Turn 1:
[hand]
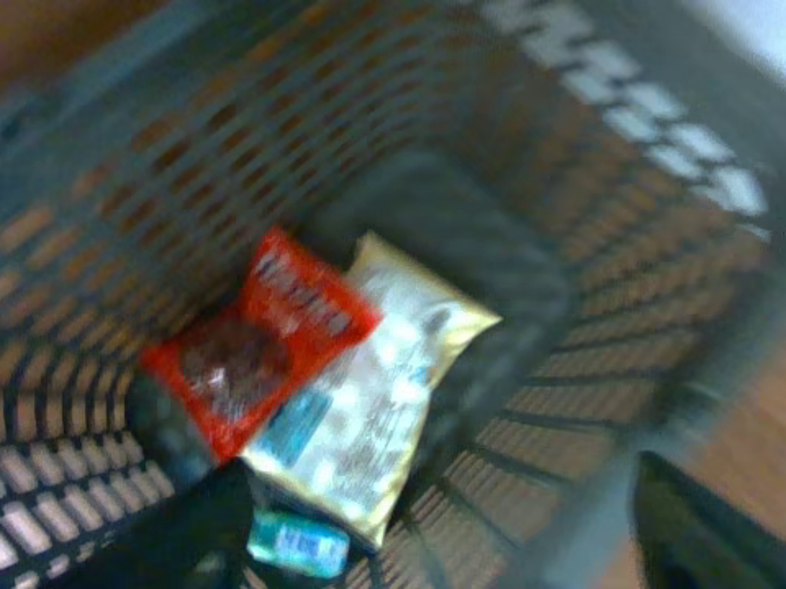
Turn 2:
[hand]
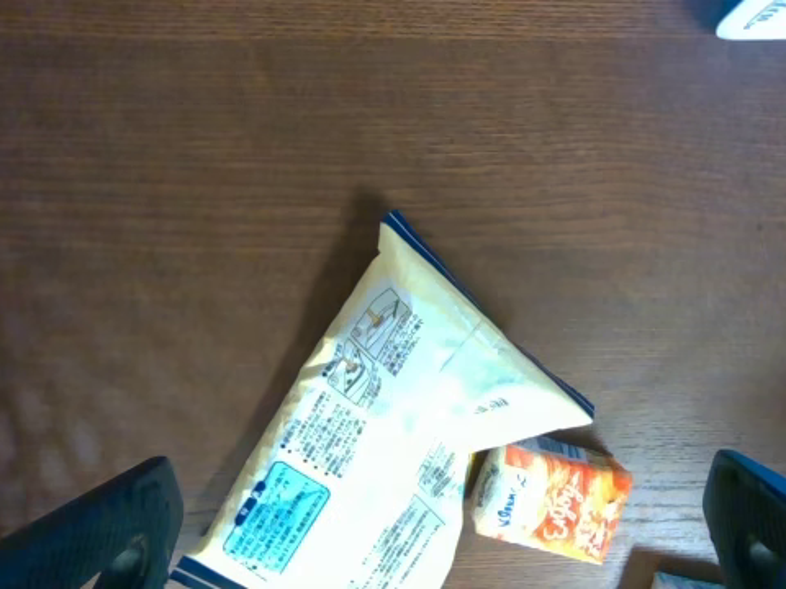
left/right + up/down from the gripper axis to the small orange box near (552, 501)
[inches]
2.2 right, then 5.8 down
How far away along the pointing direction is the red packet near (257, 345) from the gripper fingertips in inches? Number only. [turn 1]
11.1
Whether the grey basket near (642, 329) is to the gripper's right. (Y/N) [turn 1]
Y
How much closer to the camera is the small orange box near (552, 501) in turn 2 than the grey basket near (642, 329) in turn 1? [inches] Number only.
2.8
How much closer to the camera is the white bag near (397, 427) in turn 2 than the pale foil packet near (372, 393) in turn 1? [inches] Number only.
6.3
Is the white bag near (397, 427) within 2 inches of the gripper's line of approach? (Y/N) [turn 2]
N
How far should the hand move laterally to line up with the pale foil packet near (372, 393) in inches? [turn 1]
2.3 left
